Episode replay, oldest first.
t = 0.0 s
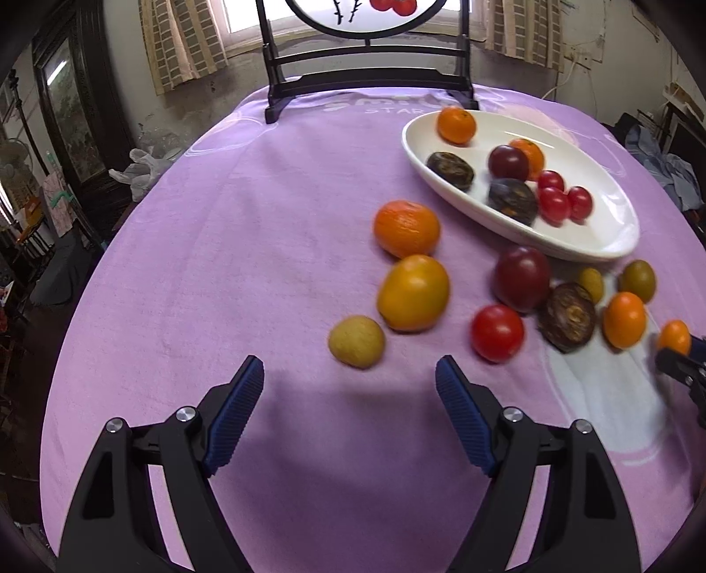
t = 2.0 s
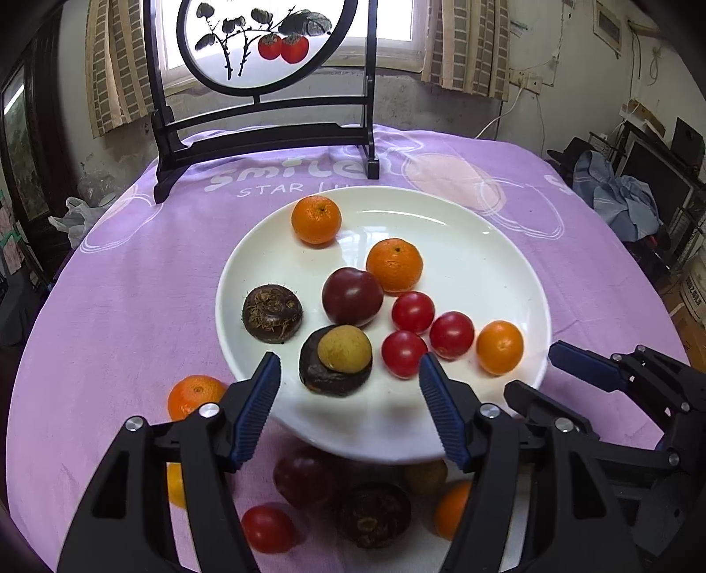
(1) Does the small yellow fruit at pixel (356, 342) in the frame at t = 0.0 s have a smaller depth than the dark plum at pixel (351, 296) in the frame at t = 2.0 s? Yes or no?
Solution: Yes
